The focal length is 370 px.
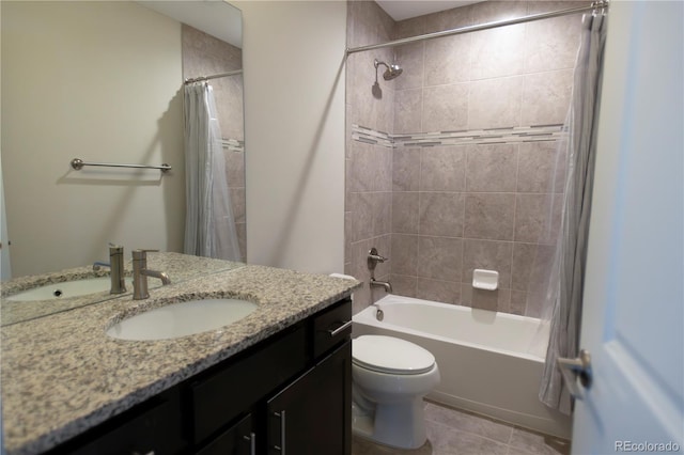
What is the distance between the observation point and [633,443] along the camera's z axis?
1.71 feet

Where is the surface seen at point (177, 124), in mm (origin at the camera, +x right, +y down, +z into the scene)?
(-610, -384, 1394)

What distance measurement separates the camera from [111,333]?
1.03 meters

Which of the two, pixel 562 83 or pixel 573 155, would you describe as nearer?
pixel 573 155

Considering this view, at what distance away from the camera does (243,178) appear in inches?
69.6

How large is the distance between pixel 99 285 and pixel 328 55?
1716 mm

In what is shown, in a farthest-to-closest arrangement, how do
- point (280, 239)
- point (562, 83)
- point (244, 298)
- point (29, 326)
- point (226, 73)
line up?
1. point (562, 83)
2. point (280, 239)
3. point (226, 73)
4. point (244, 298)
5. point (29, 326)

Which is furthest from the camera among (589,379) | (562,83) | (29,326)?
(562,83)

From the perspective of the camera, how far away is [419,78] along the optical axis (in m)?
2.84

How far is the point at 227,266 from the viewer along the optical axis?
1.65 m

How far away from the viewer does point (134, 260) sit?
121cm

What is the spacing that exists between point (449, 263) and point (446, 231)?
0.25m

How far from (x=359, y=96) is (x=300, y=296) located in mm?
1700

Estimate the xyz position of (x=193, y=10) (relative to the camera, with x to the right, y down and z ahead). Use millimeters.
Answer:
(-560, -823, 1418)

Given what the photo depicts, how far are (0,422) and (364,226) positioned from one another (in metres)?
2.31

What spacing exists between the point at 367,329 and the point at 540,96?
6.24 feet

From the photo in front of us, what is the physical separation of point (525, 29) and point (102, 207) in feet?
8.69

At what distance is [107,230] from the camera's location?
120cm

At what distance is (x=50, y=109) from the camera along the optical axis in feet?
3.40

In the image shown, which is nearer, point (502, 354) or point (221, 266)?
point (221, 266)

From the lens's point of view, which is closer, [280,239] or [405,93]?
[280,239]

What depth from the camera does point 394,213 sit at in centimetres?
304

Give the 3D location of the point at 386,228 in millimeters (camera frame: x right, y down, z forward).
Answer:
(356, 4, 3004)
